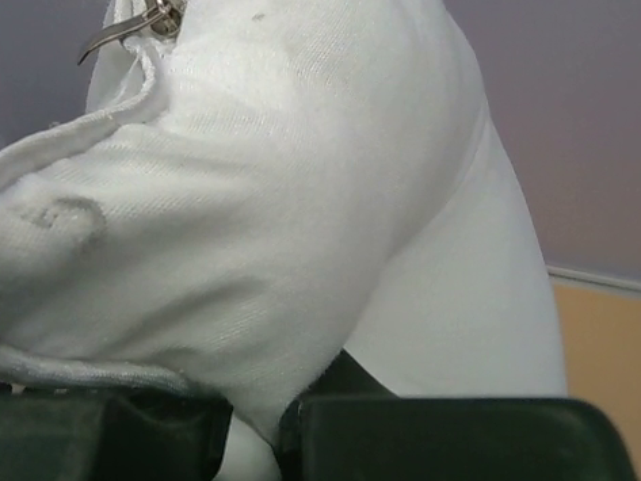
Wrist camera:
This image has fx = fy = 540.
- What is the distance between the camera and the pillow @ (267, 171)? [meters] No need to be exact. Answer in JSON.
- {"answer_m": 0.08}
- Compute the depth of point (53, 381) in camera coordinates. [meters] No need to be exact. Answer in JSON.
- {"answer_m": 0.07}
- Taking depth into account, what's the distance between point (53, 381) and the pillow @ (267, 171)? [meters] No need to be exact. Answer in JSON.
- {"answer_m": 0.04}
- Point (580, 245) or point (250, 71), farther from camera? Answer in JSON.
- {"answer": "point (580, 245)"}
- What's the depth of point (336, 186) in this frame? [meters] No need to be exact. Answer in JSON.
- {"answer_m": 0.09}
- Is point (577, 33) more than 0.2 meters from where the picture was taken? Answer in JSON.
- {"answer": true}
